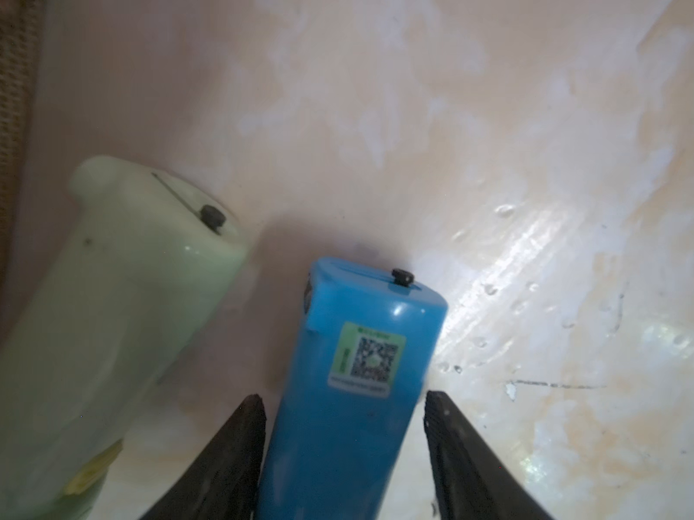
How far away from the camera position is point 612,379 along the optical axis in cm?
10.6

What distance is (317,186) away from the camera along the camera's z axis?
8.8 centimetres

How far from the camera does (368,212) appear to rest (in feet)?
0.296

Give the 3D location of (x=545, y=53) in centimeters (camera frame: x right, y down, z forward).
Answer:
(5.5, -5.4, 8.0)

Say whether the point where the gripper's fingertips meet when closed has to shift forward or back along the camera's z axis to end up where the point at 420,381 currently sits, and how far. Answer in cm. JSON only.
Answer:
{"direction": "back", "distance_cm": 2.4}

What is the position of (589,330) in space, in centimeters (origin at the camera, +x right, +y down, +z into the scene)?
(8.2, 2.2, 10.1)

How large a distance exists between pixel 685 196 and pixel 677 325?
1.62 inches

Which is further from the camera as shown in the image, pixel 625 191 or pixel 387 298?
pixel 625 191

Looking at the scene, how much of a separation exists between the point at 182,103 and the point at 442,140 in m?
0.077

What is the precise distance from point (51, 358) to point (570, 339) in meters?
0.146

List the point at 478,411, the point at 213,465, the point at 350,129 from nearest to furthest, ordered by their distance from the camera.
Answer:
1. the point at 213,465
2. the point at 350,129
3. the point at 478,411

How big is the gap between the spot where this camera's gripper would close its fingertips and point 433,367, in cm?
3.5

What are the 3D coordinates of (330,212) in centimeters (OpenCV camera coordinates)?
(-0.5, -1.4, 9.0)

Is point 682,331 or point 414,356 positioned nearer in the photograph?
point 414,356

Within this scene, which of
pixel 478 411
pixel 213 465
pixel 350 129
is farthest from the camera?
pixel 478 411

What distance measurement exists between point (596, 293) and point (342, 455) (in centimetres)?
9.4

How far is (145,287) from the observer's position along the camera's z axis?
62 mm

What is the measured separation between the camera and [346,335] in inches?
2.65

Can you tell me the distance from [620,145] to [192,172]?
5.04 inches

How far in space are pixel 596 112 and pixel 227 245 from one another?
108mm

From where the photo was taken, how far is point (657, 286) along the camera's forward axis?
9.8 cm

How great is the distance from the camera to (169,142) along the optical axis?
3.32 inches

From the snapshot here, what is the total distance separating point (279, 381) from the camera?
0.340ft

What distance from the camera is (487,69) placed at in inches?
3.19

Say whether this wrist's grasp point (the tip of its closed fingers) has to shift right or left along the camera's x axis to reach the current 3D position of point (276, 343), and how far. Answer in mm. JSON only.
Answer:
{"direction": "left", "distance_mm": 23}

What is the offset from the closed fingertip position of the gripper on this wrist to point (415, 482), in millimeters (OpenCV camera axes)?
(28, 34, 19)
